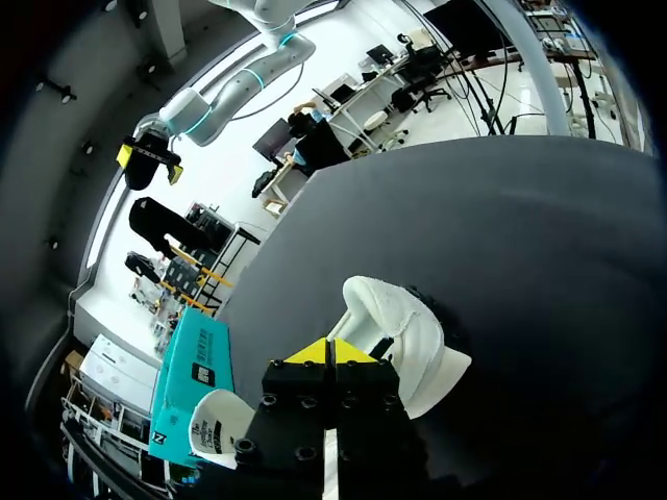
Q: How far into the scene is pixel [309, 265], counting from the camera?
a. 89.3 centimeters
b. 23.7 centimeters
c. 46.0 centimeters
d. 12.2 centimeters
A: c. 46.0 centimeters
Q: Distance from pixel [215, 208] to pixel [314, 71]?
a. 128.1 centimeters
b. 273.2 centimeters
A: b. 273.2 centimeters
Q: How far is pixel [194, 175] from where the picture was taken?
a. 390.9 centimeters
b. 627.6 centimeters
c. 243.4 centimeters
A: c. 243.4 centimeters
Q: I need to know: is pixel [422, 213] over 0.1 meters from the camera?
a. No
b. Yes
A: b. Yes
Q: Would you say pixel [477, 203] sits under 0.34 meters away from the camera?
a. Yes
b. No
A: a. Yes
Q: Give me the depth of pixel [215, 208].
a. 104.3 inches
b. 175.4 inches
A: a. 104.3 inches
